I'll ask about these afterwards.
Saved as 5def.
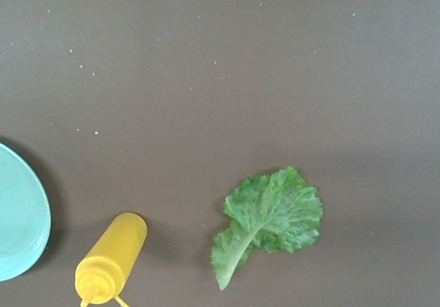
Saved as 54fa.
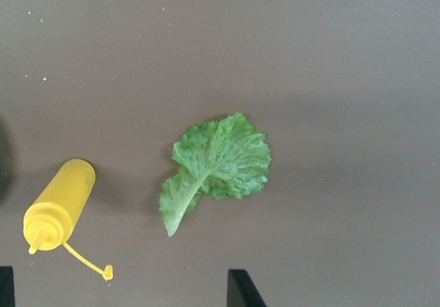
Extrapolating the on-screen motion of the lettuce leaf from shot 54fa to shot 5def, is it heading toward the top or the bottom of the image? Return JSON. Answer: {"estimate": "the bottom"}
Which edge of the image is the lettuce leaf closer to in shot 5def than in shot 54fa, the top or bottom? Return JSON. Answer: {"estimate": "bottom"}
